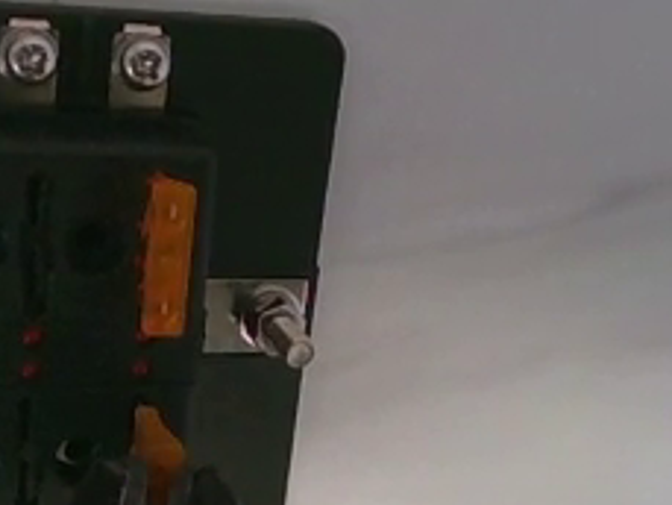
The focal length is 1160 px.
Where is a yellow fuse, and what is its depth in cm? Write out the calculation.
Position in the image: (174, 198)
Edge pixels: (164, 337), (172, 181)
Apparent size = √((172 - 164)² + (337 - 181)²) = 156 px
True size ≈ 2.1 cm
Distance = focal length · true size / apparent size = 1160 · 2.1 / 156 = 15.6 cm
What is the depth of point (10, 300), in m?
0.148
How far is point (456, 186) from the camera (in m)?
0.181
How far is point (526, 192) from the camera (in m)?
0.185
